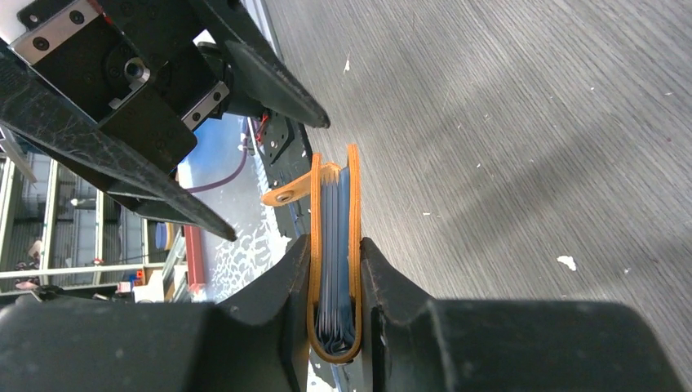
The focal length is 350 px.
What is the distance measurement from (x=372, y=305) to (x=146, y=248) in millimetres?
4074

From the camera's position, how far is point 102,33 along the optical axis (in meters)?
0.176

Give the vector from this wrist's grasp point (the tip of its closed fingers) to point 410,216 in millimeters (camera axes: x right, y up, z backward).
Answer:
(61, 4, -146)

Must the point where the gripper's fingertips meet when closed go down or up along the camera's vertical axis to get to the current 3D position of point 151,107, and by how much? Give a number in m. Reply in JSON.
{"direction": "up", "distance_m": 0.070}

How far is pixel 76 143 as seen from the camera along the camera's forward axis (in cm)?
15.3

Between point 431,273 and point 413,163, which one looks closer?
point 431,273

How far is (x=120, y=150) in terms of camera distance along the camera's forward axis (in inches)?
6.29

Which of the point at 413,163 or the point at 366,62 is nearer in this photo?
the point at 413,163

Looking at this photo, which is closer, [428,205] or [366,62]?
[428,205]

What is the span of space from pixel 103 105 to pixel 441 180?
225 mm

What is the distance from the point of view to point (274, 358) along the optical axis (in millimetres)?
52

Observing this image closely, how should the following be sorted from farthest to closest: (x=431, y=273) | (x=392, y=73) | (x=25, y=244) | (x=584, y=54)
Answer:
(x=25, y=244), (x=392, y=73), (x=431, y=273), (x=584, y=54)

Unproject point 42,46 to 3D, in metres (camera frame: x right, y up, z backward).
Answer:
(-0.136, 0.070, -0.159)

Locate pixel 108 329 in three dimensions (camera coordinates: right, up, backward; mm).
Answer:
(-21, -12, -32)

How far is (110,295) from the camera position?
135.78 inches

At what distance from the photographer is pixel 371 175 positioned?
0.338 m

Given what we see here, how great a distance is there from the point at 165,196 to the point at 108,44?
89 mm

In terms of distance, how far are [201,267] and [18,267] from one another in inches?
141.74

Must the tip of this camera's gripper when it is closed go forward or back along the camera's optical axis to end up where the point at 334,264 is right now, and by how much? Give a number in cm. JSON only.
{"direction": "back", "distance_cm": 3.5}

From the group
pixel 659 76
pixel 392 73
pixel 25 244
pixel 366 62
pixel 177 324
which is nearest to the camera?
pixel 177 324

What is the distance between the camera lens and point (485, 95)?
0.244 metres

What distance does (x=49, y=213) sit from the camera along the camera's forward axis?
3.359m

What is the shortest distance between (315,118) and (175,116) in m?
0.086

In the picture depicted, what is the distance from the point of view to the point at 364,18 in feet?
1.165

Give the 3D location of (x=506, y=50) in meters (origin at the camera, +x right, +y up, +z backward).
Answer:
(0.109, 0.100, -0.233)

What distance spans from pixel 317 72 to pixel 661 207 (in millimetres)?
353

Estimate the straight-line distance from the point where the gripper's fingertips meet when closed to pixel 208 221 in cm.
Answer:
6.5
